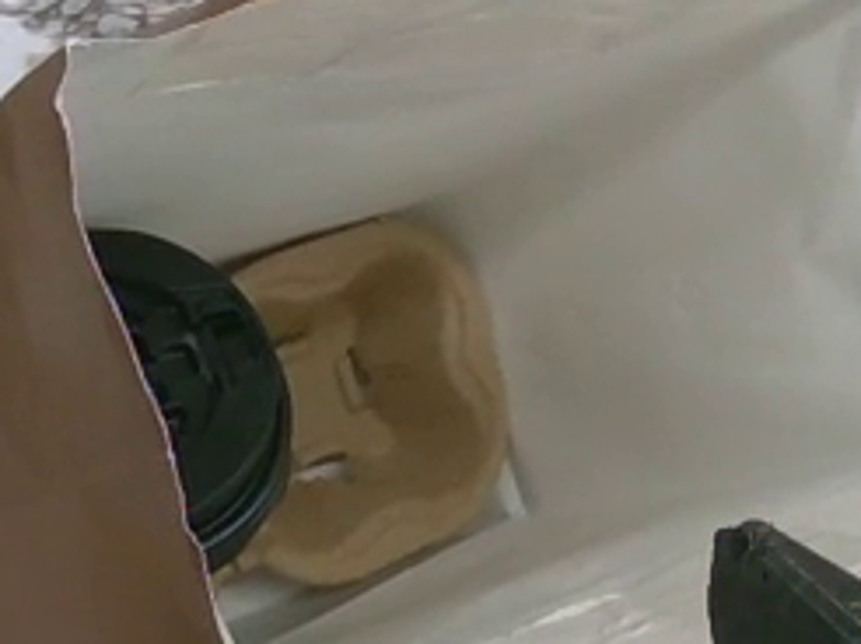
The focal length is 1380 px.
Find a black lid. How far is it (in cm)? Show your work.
Pixel: (208, 362)
Opposite edges: (162, 240), (261, 521)
Apparent size = sqrt((261 - 162)**2 + (521 - 240)**2) = 298 px
Real size ~ 6.9 cm
Depth = focal length * real size / apparent size = 1380 * 6.9 / 298 = 32.0 cm
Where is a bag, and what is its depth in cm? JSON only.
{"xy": [761, 215], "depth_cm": 35.0}
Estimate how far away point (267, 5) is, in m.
0.201
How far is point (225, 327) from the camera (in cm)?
31.5
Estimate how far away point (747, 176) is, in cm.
35.1
